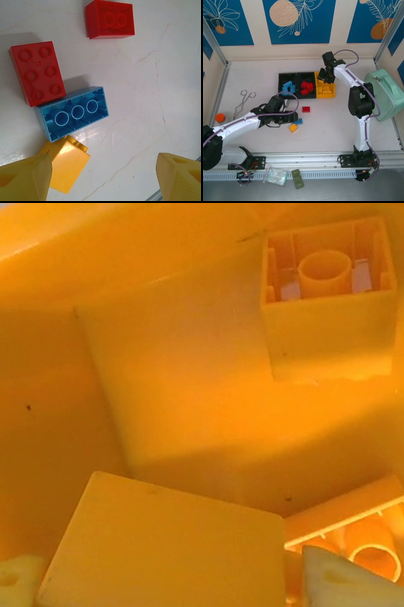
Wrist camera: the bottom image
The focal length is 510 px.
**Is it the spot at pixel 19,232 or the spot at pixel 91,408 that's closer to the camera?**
spot at pixel 19,232

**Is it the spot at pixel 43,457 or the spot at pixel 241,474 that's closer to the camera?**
spot at pixel 43,457

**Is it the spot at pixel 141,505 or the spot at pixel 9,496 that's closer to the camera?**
spot at pixel 141,505

